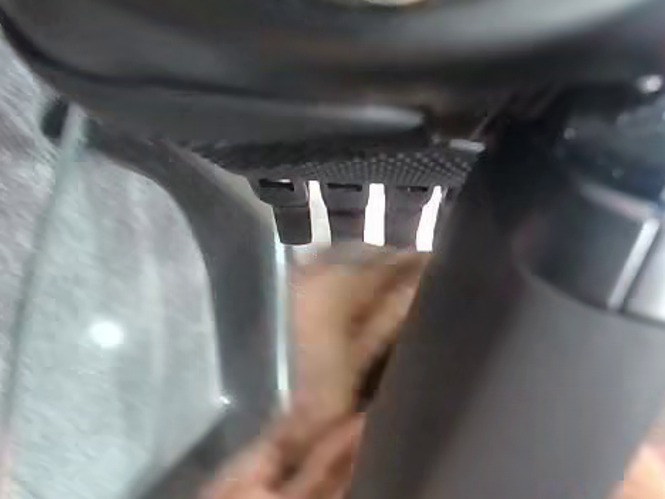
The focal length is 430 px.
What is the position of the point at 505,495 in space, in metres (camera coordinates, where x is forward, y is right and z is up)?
(0.065, 0.028, -0.040)

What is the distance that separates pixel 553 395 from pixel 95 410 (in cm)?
71.4

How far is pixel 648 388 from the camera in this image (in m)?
0.058

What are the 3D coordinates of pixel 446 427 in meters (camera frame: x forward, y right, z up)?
(0.067, 0.019, -0.029)

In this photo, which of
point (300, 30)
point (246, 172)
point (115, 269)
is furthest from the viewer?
point (115, 269)

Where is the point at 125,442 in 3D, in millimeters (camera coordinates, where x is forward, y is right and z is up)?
(668, -313, -296)

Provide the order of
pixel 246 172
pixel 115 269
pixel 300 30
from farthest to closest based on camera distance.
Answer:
pixel 115 269
pixel 246 172
pixel 300 30

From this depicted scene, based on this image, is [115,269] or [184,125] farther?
[115,269]

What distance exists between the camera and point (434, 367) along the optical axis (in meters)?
0.069

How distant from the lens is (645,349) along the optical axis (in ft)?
0.181

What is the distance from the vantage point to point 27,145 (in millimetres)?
565

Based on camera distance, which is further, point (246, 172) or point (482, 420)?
point (246, 172)

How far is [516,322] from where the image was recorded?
6.0 centimetres

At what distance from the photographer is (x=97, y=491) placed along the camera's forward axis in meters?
0.634

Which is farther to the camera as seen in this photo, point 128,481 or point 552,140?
point 128,481

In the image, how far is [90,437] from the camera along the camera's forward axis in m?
0.627

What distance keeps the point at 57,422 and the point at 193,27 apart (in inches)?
27.32

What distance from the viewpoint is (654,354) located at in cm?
5.6

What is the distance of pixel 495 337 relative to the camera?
0.203 feet

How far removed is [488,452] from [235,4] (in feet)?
0.224

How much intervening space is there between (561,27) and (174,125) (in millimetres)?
51

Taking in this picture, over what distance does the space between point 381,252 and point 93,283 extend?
2.030 feet

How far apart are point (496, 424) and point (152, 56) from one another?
0.224 feet
